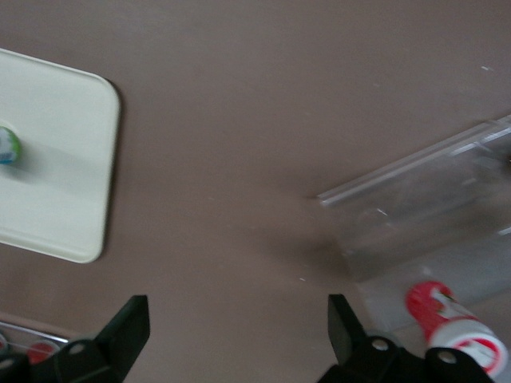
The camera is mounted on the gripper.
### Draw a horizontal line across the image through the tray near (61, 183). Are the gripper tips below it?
Yes

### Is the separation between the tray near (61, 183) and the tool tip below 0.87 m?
Yes

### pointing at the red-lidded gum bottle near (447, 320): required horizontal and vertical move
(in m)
0.182 m right / 0.080 m down

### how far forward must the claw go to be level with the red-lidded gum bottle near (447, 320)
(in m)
About 0.116 m

